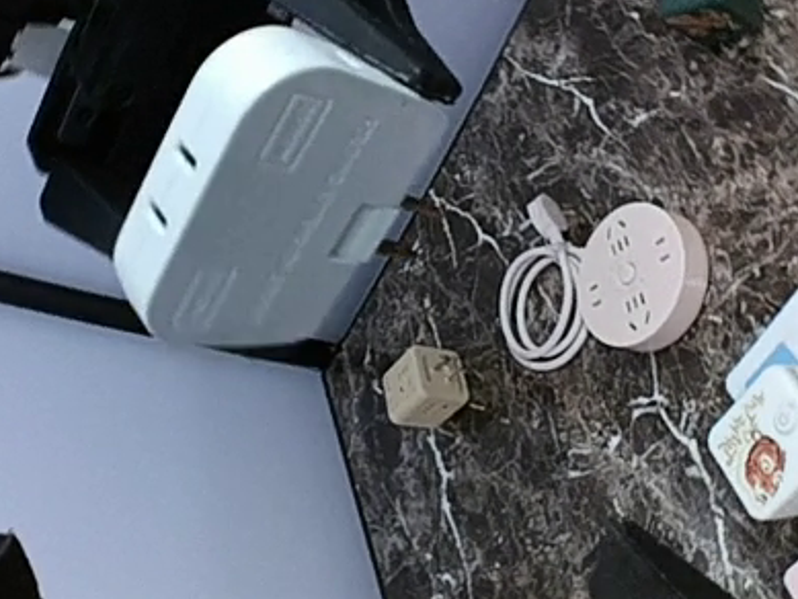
If the image is covered over from the bottom upward, is the white cube near (794, 437) hidden before the green plug? -> Yes
If the camera may only move in a straight line, which of the white cube near (794, 437) or the green plug is the shorter trip to bump? -> The white cube
If you convert top-origin pixel y to y-up coordinates using y' = height - y, which has the smaller y', the white cube near (794, 437) or the green plug? -> The white cube
Which side of the green plug would you tap to send it toward the middle of the picture, left or right? -> Right
The white cube near (794, 437) would linger in the frame longest under a pan in which direction, right or left? -> Right
